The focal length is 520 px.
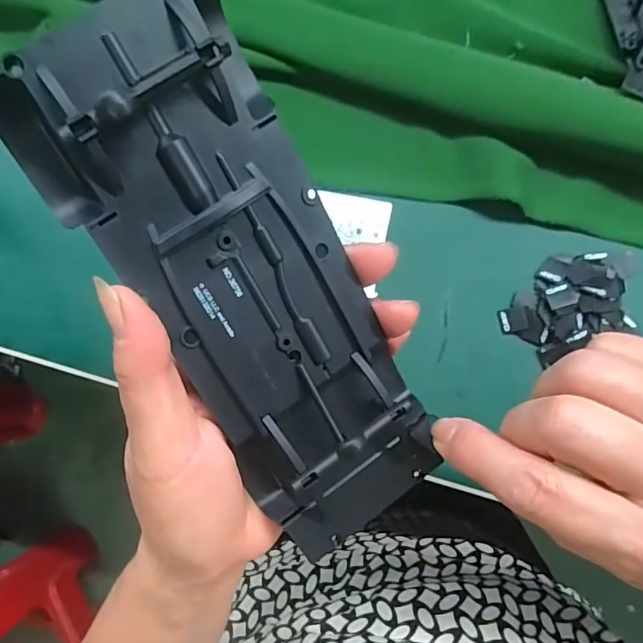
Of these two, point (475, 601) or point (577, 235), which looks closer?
point (475, 601)

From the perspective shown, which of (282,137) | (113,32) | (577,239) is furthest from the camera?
(577,239)

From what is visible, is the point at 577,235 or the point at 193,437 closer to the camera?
the point at 193,437

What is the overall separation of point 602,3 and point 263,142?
0.276 m

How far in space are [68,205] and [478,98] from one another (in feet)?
0.801

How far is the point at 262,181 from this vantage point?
16.8cm

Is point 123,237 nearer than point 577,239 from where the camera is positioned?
Yes

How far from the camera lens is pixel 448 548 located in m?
0.351

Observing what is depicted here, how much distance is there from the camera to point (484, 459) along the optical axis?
17.7 centimetres

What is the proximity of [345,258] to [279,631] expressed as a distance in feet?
0.794

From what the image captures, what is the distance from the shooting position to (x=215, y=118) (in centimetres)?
16.1

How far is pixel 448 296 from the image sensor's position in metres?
0.316

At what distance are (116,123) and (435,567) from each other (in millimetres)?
314

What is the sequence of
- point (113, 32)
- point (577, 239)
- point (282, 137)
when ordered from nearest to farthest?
point (113, 32)
point (282, 137)
point (577, 239)

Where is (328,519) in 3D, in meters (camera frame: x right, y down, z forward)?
(0.002, 0.080, 0.203)

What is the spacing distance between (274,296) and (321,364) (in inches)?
1.19

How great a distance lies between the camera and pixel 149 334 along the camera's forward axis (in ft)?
0.498

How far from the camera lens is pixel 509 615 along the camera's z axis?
291mm

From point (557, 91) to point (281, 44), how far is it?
15.5 centimetres

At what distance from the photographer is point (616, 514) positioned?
159 millimetres

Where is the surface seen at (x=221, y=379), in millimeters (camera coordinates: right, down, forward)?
(-34, 20, 171)

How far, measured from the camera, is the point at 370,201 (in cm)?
32.6

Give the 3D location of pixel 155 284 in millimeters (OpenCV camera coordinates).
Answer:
(-52, -11, 159)
